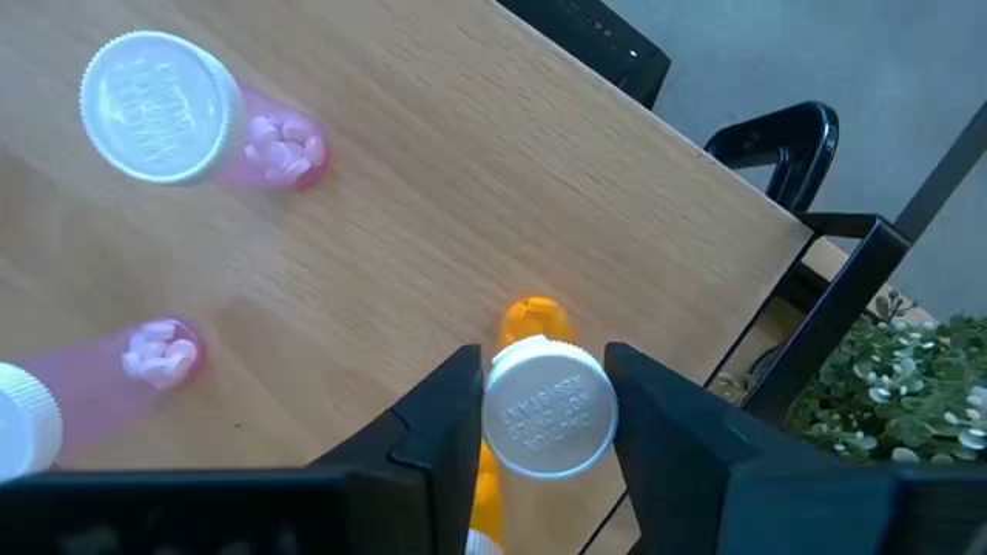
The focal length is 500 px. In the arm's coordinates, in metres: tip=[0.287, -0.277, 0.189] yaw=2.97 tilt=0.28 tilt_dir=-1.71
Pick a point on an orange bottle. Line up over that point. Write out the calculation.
Orange bottle: at (535, 316)
Where the gripper would land: (551, 363)
Offset right in the image ≈ -0.001 m
Offset up in the image ≈ 0.003 m
Image right, in the arm's axes = (cos(yaw), sin(yaw)) = (cos(2.97), sin(2.97)) = (-0.985, 0.171)
Image up, in the arm's axes = (-sin(yaw), cos(yaw)) = (-0.171, -0.985)
Move = offset right × image right + offset up × image up = -0.001 × (-0.985, 0.171) + 0.003 × (-0.171, -0.985) = (0.000, -0.003) m
New position = tip + move = (0.287, -0.277) + (0.000, -0.003) = (0.287, -0.280) m
Length of the move = √(0.000² + (-0.003)²) = 0.003 m
Lined up before moving (within 0.02 m)? 0.003 < 0.02, so yes
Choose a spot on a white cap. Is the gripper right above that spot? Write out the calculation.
White cap: at (549, 398)
Where the gripper would land: (551, 363)
Offset right in the image ≈ -0.001 m
Offset up in the image ≈ -0.003 m
Image right, in the arm's axes = (cos(yaw), sin(yaw)) = (cos(2.97), sin(2.97)) = (-0.985, 0.171)
Image up, in the arm's axes = (-sin(yaw), cos(yaw)) = (-0.171, -0.985)
Move = offset right × image right + offset up × image up = -0.001 × (-0.985, 0.171) + (-0.003) × (-0.171, -0.985) = (0.001, 0.003) m
New position = tip + move = (0.287, -0.277) + (0.001, 0.003) = (0.288, -0.274) m
Length of the move = √(0.001² + 0.003²) = 0.003 m
Lined up (within 0.02 m)? 0.003 < 0.02, so yes
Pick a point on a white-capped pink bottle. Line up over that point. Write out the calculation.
White-capped pink bottle: at (80, 387)
Where the gripper would land: (551, 363)
Offset right in the image ≈ -0.145 m
Offset up in the image ≈ -0.020 m
Image right, in the arm's axes = (cos(yaw), sin(yaw)) = (cos(2.97), sin(2.97)) = (-0.985, 0.171)
Image up, in the arm's axes = (-sin(yaw), cos(yaw)) = (-0.171, -0.985)
Move = offset right × image right + offset up × image up = -0.145 × (-0.985, 0.171) + (-0.020) × (-0.171, -0.985) = (0.146, -0.005) m
New position = tip + move = (0.287, -0.277) + (0.146, -0.005) = (0.433, -0.282) m
Length of the move = √(0.146² + (-0.005)²) = 0.146 m
Lined up before moving (within 0.02 m)? 0.146 ≥ 0.02, so no
